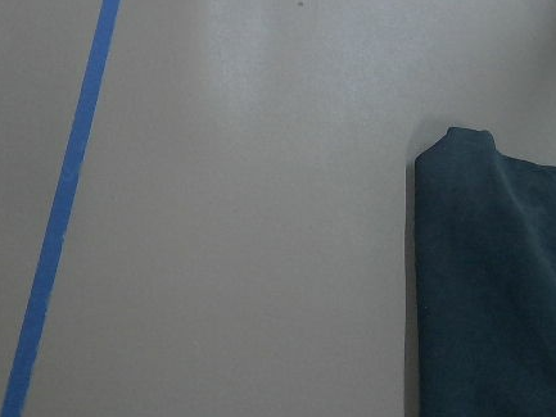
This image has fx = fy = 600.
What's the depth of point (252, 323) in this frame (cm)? 33.0 cm
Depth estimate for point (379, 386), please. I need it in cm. 34.6 cm
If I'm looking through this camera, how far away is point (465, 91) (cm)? 42.3 cm
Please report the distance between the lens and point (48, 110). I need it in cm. 32.2 cm
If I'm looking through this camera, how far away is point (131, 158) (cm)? 33.1 cm
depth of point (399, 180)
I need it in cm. 38.7 cm
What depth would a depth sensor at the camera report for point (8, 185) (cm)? 30.5 cm
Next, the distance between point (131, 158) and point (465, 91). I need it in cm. 23.8 cm
